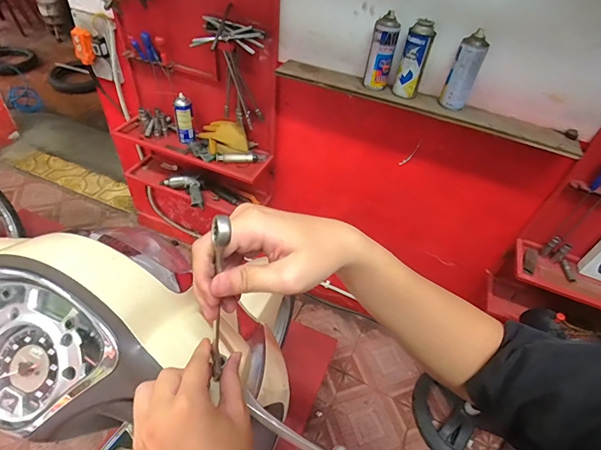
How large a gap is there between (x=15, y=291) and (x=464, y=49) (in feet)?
3.167

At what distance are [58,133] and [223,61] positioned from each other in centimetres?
174.3

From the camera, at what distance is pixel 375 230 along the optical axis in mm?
1415

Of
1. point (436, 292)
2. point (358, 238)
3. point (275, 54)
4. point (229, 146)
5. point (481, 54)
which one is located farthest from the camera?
point (229, 146)

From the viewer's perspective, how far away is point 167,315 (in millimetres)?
381

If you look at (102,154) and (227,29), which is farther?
(102,154)

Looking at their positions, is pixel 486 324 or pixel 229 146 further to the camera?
pixel 229 146

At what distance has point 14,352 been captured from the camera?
0.388 meters

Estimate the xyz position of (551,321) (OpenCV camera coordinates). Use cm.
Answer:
(67.4, 25.9, 98.8)

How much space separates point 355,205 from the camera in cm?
139.3

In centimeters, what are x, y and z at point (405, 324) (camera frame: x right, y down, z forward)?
(10.4, 9.8, 36.4)

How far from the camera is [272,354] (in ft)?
2.057

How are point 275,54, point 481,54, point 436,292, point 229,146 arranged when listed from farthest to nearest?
point 229,146 → point 275,54 → point 481,54 → point 436,292

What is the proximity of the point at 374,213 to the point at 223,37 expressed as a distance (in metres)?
0.769

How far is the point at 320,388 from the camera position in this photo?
148.1cm

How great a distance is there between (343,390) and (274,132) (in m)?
1.051

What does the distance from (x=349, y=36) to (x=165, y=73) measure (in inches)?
25.52

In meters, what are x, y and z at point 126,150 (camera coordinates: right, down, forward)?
(-0.763, -0.327, 1.609)

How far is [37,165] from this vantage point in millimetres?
2212

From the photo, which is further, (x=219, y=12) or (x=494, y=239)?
(x=494, y=239)

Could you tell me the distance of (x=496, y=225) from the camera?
1167mm

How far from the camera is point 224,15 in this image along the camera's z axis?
106.8cm

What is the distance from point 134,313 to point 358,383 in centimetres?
134.0
